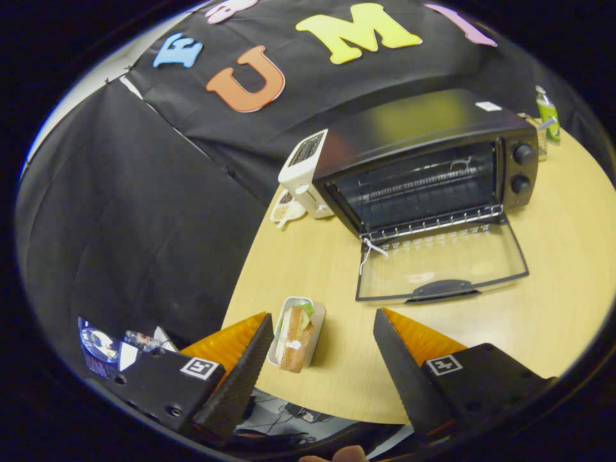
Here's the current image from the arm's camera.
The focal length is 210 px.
**Need depth of the small white tray from the camera. (Unit: centimeters)**
32.0

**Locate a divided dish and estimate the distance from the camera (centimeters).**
No divided dish visible.

**Calculate the distance from the point at 471,279 to the point at 421,208. (Unit: centimeters)**
16.0

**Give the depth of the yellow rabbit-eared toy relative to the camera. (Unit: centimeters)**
Not in the image.

**The point at 343,312 is how far from the camera? (Unit: centimeters)**
32.0

**is there a white toaster here**
Yep.

